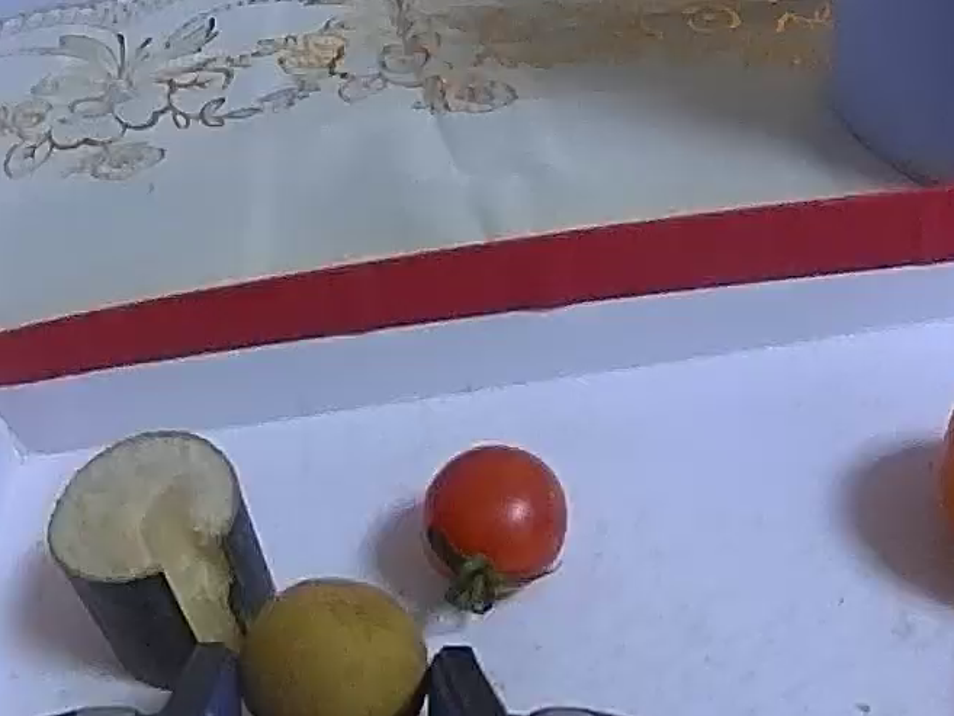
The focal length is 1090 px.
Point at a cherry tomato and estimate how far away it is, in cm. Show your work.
Location: (492, 511)
Edge pixels: (470, 449), (521, 585)
Apparent size = sqrt((521 - 470)**2 + (585 - 449)**2) = 145 px
Physical size ~ 2.6 cm
Depth = focal length * physical size / apparent size = 1090 * 2.6 / 145 = 19.5 cm
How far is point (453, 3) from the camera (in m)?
0.426
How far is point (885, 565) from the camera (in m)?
0.186
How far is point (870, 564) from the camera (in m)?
0.187
